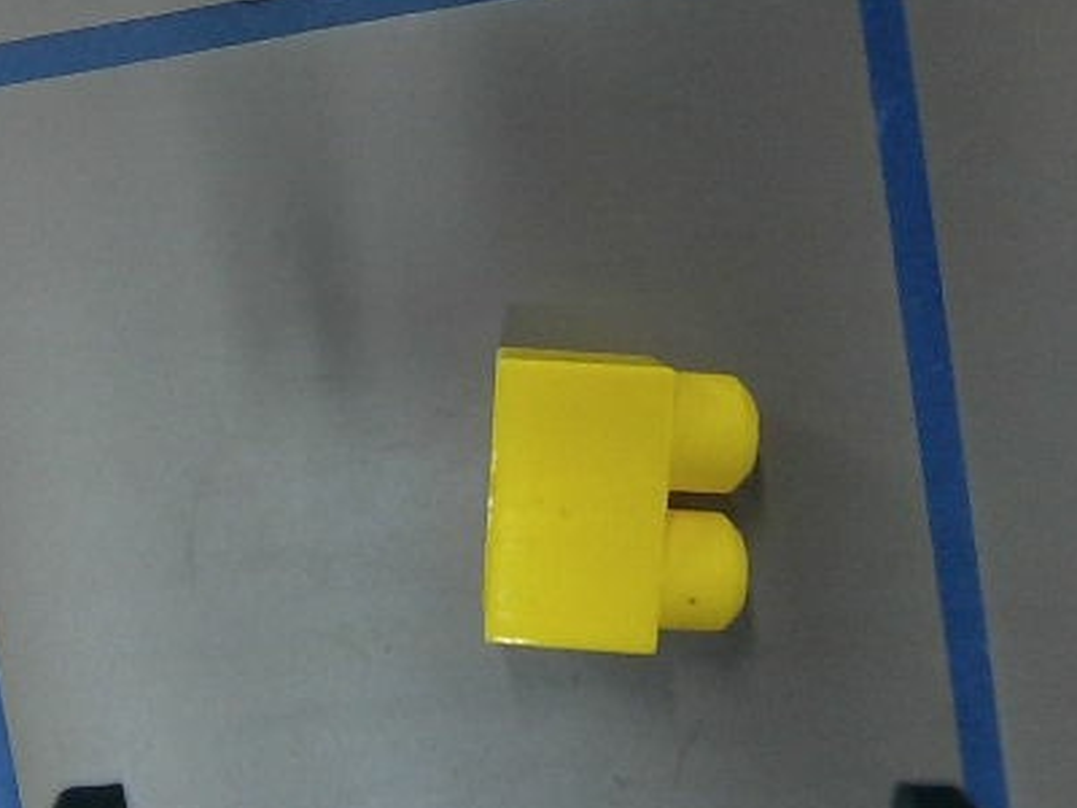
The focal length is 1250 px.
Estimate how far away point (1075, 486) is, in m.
0.292
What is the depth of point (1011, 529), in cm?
29.4
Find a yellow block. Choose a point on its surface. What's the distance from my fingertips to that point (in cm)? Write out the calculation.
Where the fingertips would meet: pixel (518, 806), depth ~ 16.0 cm
Yellow block: pixel (604, 434), depth ~ 26.5 cm
Forward = object depth - fingertip depth = 26.5 - 16.0 = 10.5 cm
Right of the fingertips ~ 2.6 cm
Down from the fingertips ~ -4.1 cm
Total distance = sqrt(forward**2 + right**2 + down**2) = sqrt(10.5**2 + 2.6**2 + (-4.1)**2) = 11.6 cm
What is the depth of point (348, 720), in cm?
30.7
